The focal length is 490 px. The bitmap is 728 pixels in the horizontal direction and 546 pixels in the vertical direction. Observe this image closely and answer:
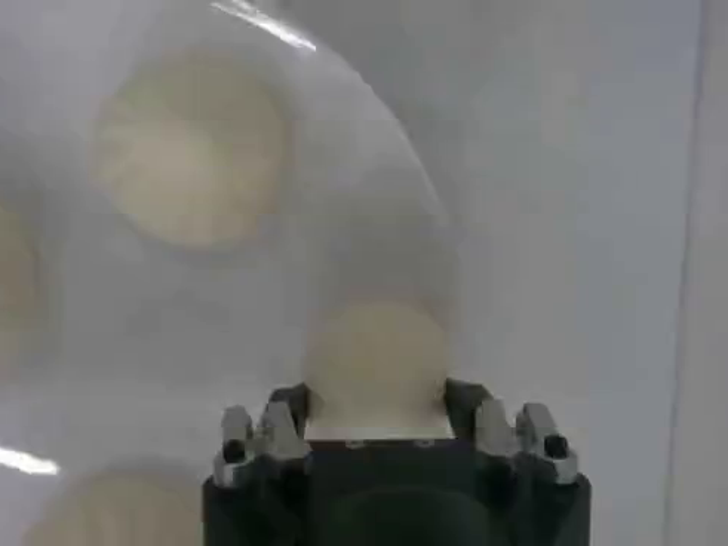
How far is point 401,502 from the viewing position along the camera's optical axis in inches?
4.20

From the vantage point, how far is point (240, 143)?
225mm

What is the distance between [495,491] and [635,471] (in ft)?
0.878

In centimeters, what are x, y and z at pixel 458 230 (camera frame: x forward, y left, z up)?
(27.9, -5.4, 2.4)

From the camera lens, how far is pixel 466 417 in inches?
6.70

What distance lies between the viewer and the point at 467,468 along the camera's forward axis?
12.1 centimetres

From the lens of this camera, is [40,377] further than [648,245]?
No

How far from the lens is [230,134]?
8.78 inches

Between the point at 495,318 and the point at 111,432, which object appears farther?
the point at 495,318

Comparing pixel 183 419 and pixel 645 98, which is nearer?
pixel 183 419

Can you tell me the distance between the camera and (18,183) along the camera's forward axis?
19.5cm

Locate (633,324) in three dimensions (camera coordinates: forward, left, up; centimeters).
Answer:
(32.9, -18.3, -3.5)

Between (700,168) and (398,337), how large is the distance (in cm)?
29.4

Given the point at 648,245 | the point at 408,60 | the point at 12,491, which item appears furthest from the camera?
the point at 648,245

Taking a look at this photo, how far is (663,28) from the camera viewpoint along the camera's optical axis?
1.118 ft

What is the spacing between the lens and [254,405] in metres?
0.234

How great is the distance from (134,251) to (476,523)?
179 millimetres

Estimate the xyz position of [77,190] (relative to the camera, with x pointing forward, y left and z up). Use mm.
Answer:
(203, 123, 35)

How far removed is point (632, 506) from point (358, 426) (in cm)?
25.4

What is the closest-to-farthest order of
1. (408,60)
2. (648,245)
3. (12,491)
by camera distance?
(12,491), (408,60), (648,245)

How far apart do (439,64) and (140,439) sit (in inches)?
9.79

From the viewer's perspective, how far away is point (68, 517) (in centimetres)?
20.4

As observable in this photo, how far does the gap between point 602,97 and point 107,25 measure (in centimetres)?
29.1
